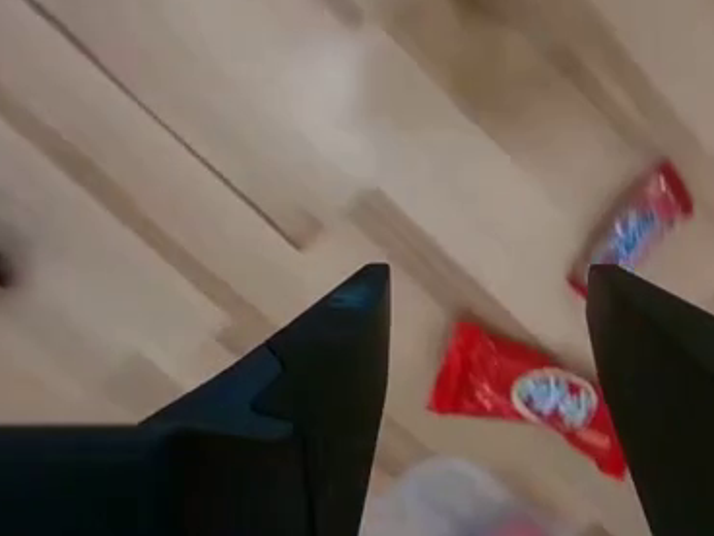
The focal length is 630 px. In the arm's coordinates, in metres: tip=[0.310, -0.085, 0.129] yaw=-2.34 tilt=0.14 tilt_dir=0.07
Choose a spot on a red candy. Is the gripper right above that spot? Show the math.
Red candy: at (501, 381)
Spot straight below the gripper: (513, 154)
Gap right in the picture ≈ -0.002 m
Gap up in the picture ≈ -0.090 m
Picture right, in the arm's axes = (cos(yaw), sin(yaw)) = (cos(-2.34), sin(-2.34)) = (-0.696, -0.718)
Picture up, in the arm's axes = (-sin(yaw), cos(yaw)) = (0.718, -0.696)
Move = gap right * picture right + gap up * picture up = -0.002 * (-0.696, -0.718) + (-0.090) * (0.718, -0.696) = (-0.063, 0.064) m
New position = tip + move = (0.310, -0.085) + (-0.063, 0.064) = (0.247, -0.021) m
Length of the move = sqrt((-0.063)^2 + 0.064^2) = 0.090 m
Lined up (within 0.02 m)? 0.090 >= 0.02, so no
